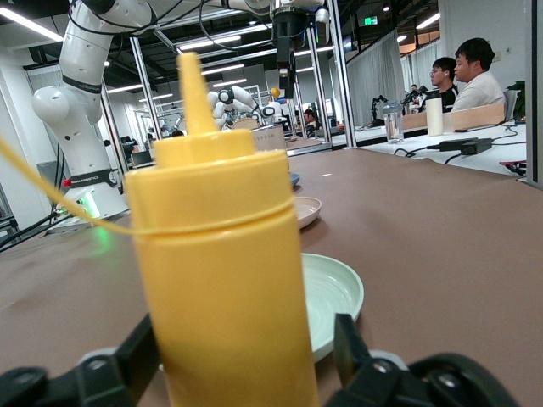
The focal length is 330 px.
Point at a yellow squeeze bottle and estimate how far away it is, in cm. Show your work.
Location: (221, 262)
Edge pixels: (136, 246), (296, 223)
Apparent size = √((296 - 136)² + (246 - 223)²) = 162 px
Real size ≈ 5.4 cm
Depth = focal length × real size / apparent size = 330 × 5.4 / 162 = 11.0 cm
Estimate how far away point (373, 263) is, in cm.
37.9
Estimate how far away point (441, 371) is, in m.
0.104
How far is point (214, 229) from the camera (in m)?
0.099
